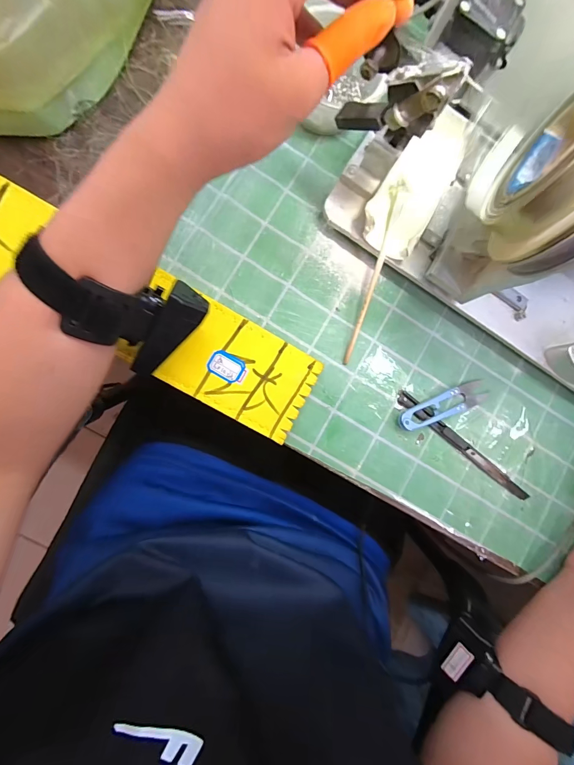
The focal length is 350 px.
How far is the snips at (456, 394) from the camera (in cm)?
33.3
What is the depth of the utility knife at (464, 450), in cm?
33.7
